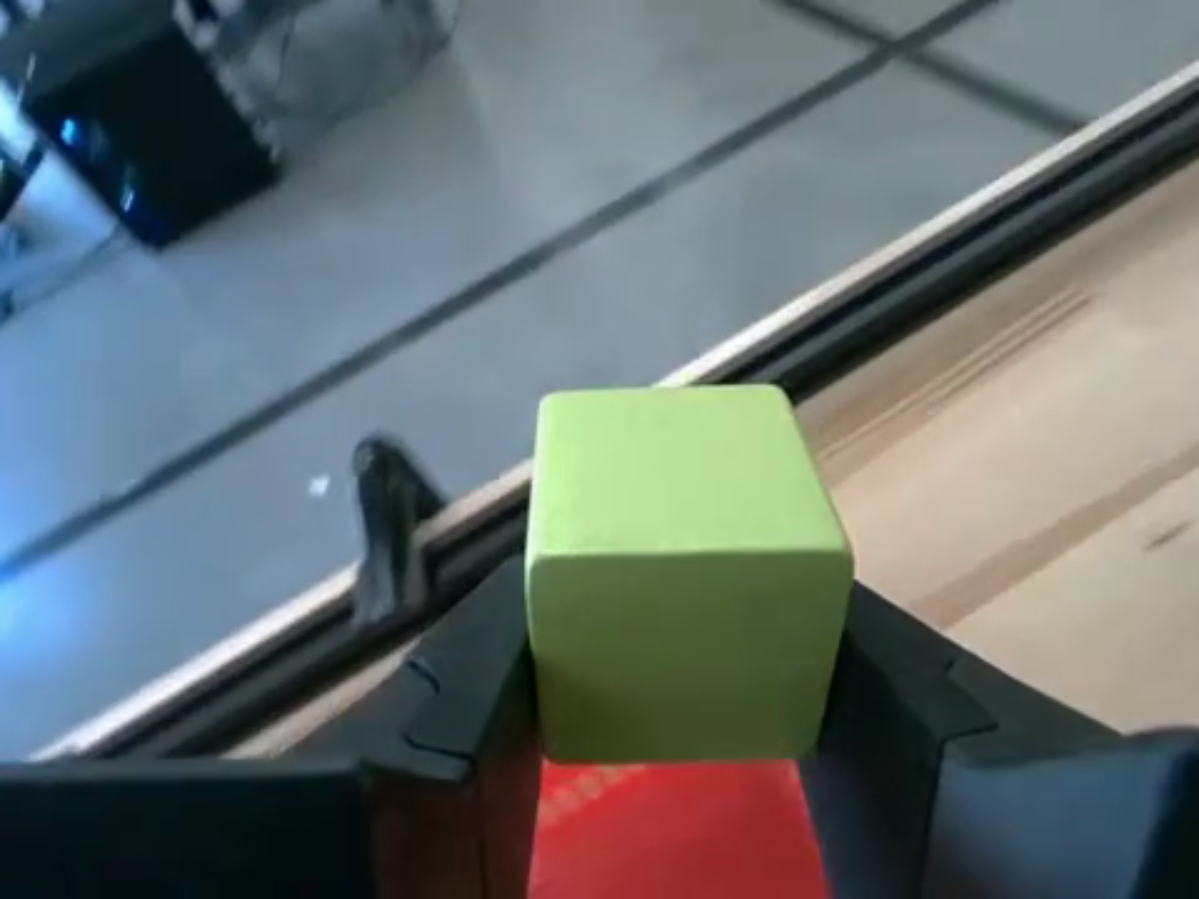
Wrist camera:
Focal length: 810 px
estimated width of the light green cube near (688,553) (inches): 1
